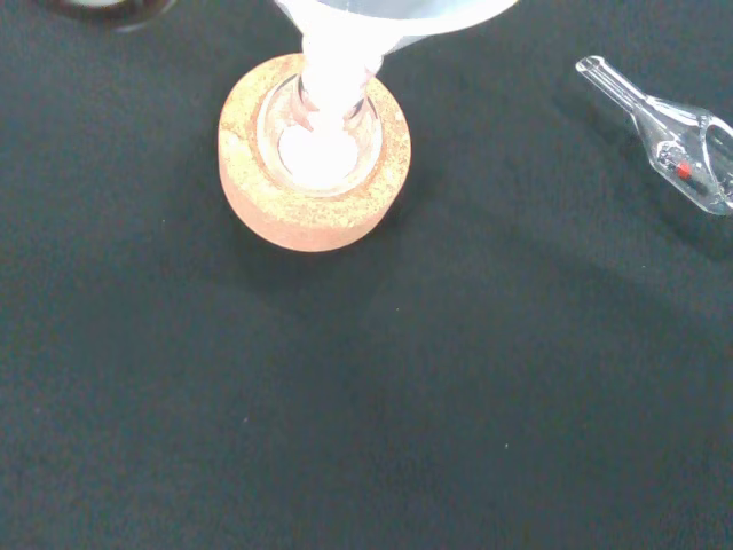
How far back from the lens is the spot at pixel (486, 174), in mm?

332 mm

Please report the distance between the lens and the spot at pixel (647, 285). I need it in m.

0.33 m

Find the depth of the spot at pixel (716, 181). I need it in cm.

35 cm

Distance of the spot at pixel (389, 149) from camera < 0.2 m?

no

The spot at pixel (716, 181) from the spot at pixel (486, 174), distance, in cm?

12 cm

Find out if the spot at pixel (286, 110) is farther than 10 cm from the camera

yes

